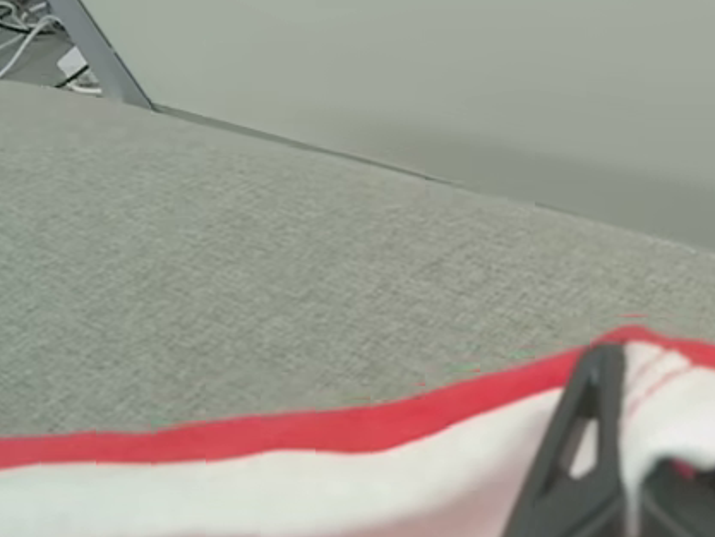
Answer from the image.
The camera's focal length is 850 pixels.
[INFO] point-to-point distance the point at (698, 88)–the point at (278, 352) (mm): 317
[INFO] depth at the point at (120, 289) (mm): 269
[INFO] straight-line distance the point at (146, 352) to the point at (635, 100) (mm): 334
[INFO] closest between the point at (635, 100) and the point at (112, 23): point at (635, 100)
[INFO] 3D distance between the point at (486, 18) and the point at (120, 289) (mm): 330
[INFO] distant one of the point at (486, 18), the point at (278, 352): point at (486, 18)
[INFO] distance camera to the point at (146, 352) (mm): 242
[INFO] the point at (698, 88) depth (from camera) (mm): 434
